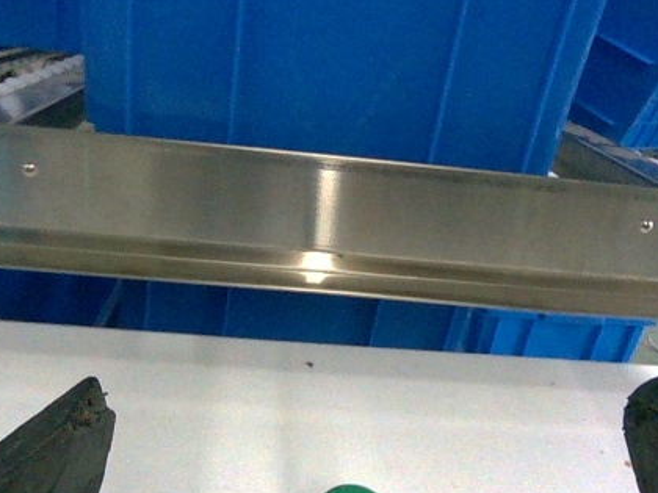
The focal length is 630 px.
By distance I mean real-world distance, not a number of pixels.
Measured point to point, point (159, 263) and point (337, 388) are 163 mm apart.
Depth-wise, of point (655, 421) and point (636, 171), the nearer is point (655, 421).
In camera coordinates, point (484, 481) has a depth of 421 mm.
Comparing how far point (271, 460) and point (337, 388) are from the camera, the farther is point (337, 388).
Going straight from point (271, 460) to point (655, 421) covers 346 mm.
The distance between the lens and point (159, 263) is 424 mm.
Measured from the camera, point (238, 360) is 483 mm away.
